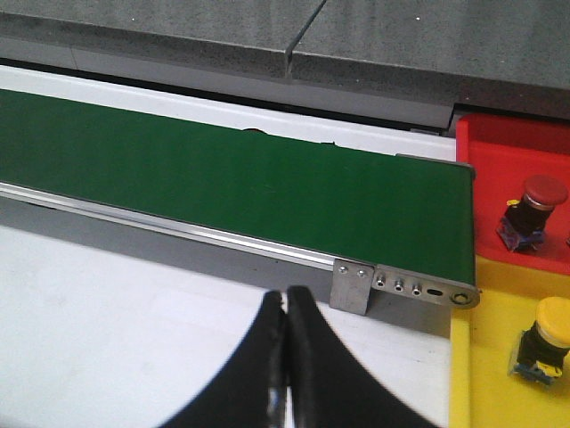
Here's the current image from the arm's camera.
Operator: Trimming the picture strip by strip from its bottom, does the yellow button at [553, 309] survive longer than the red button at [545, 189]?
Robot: no
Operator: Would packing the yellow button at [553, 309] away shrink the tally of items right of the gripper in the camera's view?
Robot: yes
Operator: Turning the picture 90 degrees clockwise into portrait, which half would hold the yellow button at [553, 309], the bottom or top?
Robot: bottom
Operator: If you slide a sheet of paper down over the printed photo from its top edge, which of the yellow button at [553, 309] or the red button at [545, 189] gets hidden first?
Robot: the red button
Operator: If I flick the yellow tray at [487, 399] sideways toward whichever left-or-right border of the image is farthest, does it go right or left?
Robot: left
